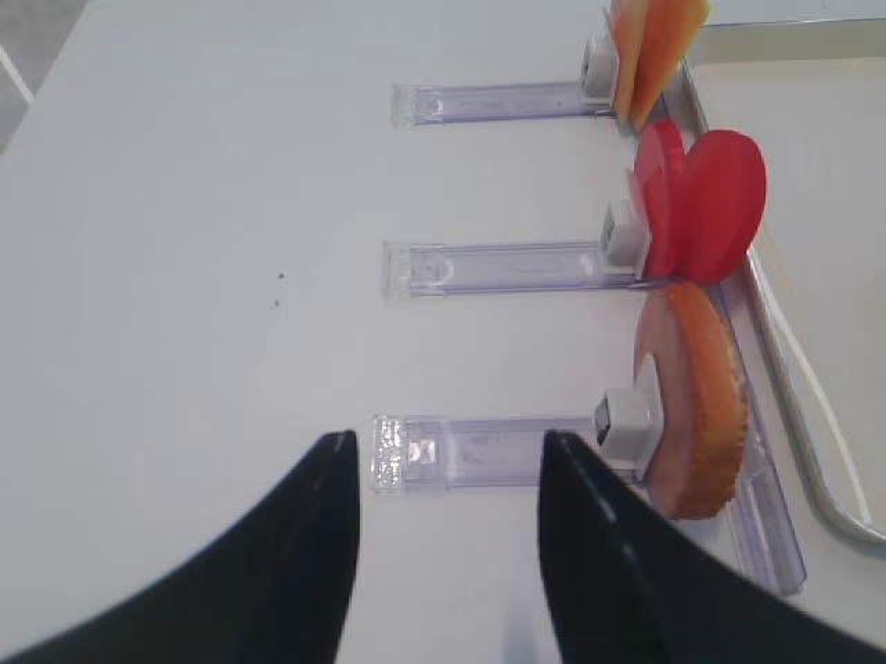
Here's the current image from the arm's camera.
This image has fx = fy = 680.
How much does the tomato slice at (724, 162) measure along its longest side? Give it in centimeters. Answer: 7.5
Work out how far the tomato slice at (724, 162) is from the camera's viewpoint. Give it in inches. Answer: 13.1
